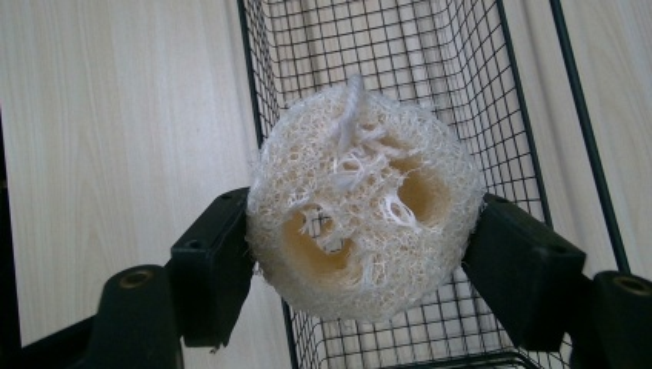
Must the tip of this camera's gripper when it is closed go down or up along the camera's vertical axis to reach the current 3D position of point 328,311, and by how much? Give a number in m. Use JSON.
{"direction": "down", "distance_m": 0.025}

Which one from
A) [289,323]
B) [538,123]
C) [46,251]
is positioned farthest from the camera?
[46,251]

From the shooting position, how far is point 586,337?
0.204 feet

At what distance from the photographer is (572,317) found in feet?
0.221

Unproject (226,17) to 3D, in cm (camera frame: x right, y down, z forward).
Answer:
(-8.3, -14.1, 28.1)

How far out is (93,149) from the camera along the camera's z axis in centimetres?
28.0

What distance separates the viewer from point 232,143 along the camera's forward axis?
10.67 inches

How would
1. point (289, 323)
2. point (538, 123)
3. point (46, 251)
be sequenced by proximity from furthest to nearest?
point (46, 251) > point (538, 123) > point (289, 323)

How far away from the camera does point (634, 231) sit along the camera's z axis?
0.793ft

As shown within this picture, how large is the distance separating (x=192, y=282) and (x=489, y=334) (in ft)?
0.813

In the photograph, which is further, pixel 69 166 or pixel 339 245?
pixel 69 166

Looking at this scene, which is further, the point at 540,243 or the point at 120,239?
the point at 120,239

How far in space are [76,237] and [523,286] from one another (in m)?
0.322

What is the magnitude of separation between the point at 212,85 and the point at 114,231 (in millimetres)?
145

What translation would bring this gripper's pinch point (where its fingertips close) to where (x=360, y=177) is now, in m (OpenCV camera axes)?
(-0.001, -0.008, -0.035)

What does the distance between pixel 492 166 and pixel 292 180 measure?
0.220 meters

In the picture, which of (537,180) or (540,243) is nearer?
(540,243)

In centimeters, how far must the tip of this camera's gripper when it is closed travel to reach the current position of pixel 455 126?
18.0

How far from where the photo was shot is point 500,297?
3.05 inches

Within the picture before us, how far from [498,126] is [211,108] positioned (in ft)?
0.748

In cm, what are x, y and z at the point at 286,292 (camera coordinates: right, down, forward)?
(-1.0, 2.7, 8.4)

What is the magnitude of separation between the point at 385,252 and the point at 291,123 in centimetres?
3.8

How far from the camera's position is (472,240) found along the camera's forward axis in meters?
0.089

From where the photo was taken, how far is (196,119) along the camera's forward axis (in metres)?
0.275

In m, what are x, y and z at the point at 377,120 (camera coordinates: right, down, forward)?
(0.012, -0.015, 0.079)

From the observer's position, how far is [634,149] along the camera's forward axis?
0.809ft

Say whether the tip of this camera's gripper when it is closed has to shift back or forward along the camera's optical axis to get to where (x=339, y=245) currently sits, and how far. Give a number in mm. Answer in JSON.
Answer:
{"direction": "back", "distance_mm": 30}
